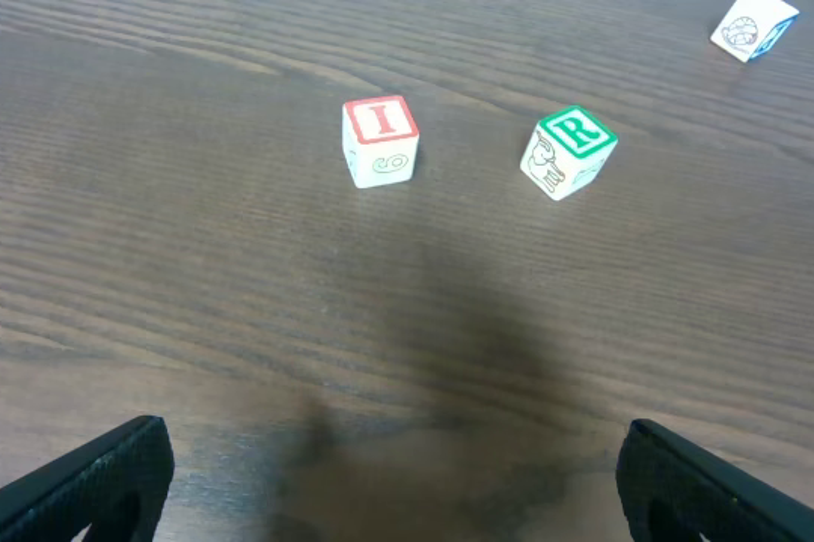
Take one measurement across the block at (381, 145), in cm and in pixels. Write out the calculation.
True size ≈ 4.1 cm
Opposite edges: (374, 97), (387, 184)
Size in the image = sqrt((387 - 374)^2 + (184 - 97)^2) = 88 px
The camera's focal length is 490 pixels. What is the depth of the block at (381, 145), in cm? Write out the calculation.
Distance from the camera = focal length * true size / size in the image = 490 * 4.1 / 88 = 22.8 cm
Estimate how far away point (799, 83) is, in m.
0.32
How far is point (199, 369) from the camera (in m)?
0.19
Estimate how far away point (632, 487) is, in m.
0.09
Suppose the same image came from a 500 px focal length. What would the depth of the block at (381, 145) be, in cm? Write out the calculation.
Distance from the camera = focal length * true size / size in the image = 500 * 4.1 / 88 = 23.3 cm
